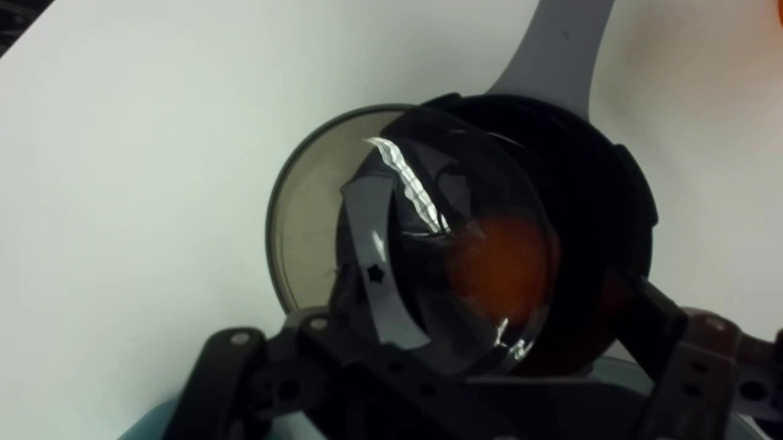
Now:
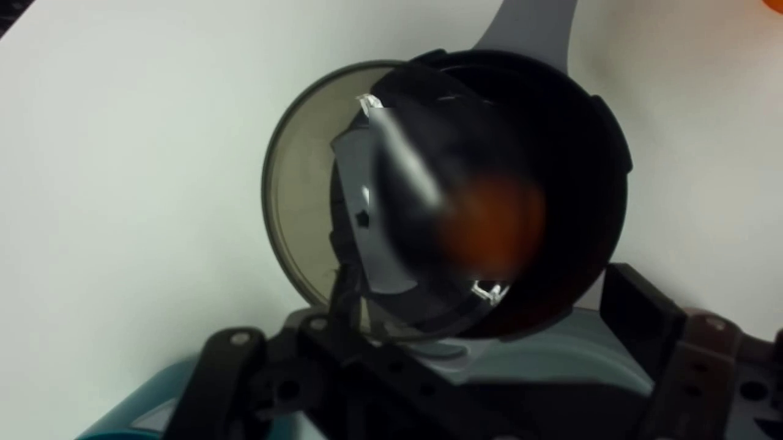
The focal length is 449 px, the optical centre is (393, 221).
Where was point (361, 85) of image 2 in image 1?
[372, 128]
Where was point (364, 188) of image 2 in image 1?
[375, 234]
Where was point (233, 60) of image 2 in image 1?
[236, 88]
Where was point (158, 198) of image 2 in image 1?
[156, 227]
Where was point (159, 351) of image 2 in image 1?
[154, 384]
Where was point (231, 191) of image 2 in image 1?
[232, 222]
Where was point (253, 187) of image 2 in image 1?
[254, 218]
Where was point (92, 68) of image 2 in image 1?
[91, 93]
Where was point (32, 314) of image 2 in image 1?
[24, 343]
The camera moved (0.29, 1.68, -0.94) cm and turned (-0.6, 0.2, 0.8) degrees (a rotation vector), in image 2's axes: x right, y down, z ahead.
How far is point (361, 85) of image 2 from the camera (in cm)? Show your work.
In image 1: (372, 128)
Lens distortion: small
Corrected for the turn = (372, 128) rotated by (0.6, -0.2, -0.8) degrees = (369, 123)
Parallax in y = 123 - 85 = 38 px
Pixels from centre = 123 - 221 = -98 px
Depth = (focal length * move down - pixels from centre * move ahead) / parallax = (449 * 1.68 - (-98) * (-0.94)) / 38 = (754.32 - 92.12) / 38 = 662.2 / 38 = 17.4 cm
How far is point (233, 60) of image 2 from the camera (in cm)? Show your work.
In image 1: (236, 88)
Lens distortion: small
Corrected for the turn = (236, 88) rotated by (0.6, -0.2, -0.8) degrees = (232, 85)
Parallax in y = 85 - 60 = 25 px
Pixels from centre = 85 - 221 = -136 px
Depth = (focal length * move down - pixels from centre * move ahead) / parallax = (449 * 1.68 - (-136) * (-0.94)) / 25 = (754.32 - 127.84) / 25 = 626.48 / 25 = 25.1 cm
